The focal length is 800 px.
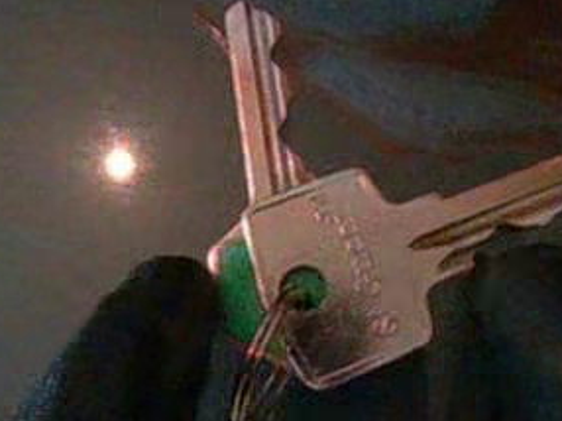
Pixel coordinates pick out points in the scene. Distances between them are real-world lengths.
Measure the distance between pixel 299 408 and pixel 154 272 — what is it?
25 mm

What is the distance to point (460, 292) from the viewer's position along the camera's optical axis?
102mm

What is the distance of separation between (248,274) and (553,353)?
0.128ft

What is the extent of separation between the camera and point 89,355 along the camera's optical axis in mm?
81

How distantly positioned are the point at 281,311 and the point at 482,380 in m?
0.03

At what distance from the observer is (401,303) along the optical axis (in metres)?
0.10

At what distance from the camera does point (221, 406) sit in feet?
0.32

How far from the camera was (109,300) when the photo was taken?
0.10m

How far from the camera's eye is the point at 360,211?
0.10 m

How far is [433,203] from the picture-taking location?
0.11 meters

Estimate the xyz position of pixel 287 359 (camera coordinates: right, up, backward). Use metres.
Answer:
(0.001, -0.019, -0.099)

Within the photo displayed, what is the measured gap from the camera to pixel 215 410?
0.10 m

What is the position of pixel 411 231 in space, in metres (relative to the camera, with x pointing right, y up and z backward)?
(0.017, -0.003, -0.104)

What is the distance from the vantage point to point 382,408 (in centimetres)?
9.6

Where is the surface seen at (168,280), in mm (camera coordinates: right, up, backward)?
(-14, -9, -97)
